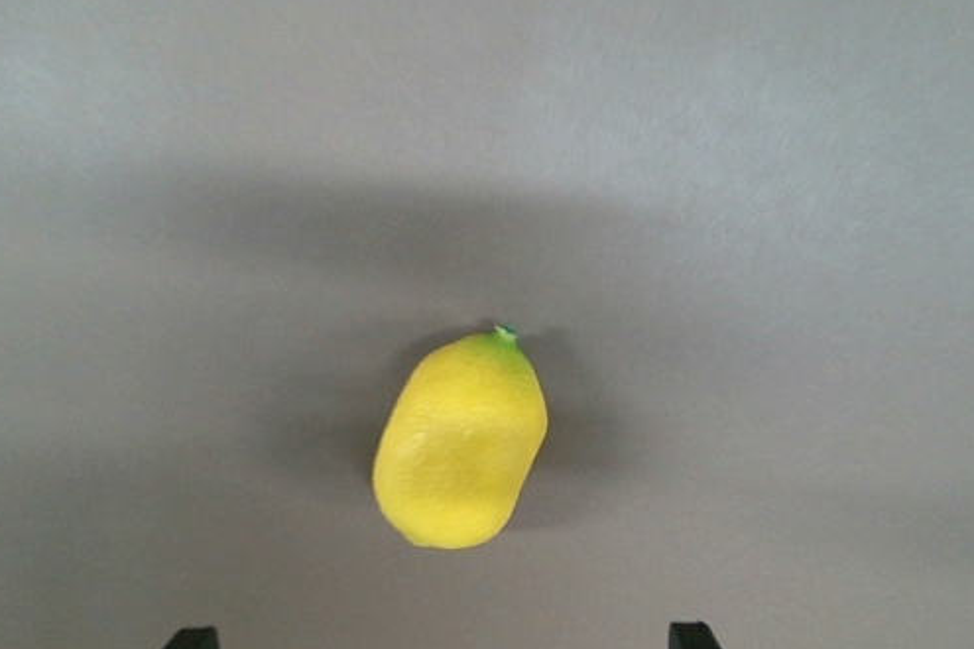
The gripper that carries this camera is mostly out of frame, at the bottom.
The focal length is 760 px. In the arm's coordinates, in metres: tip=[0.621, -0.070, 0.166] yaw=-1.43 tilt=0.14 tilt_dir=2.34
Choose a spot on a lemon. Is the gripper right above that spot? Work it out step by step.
Lemon: at (467, 423)
Where the gripper would land: (500, 457)
Error right in the image ≈ -0.012 m
Error up in the image ≈ 0.013 m
Image right, in the arm's axes = (cos(yaw), sin(yaw)) = (cos(-1.43), sin(-1.43)) = (0.140, -0.990)
Image up, in the arm's axes = (-sin(yaw), cos(yaw)) = (0.990, 0.140)
Move = error right * image right + error up * image up = -0.012 * (0.140, -0.990) + 0.013 * (0.990, 0.140) = (0.011, 0.014) m
Target = tip + move = (0.621, -0.070) + (0.011, 0.014) = (0.632, -0.056) m
Distance to move = sqrt(0.011^2 + 0.014^2) = 0.018 m
Lined up (within 0.02 m)? 0.018 < 0.02, so yes
